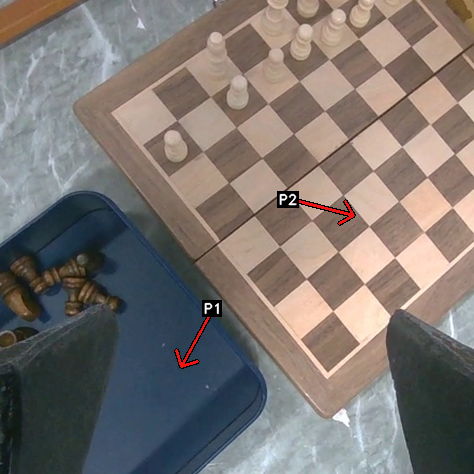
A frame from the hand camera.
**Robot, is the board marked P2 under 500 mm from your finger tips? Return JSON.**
{"result": true}

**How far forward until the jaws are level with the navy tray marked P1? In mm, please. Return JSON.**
{"result_mm": 71}

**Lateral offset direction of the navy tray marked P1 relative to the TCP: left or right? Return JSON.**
{"result": "left"}

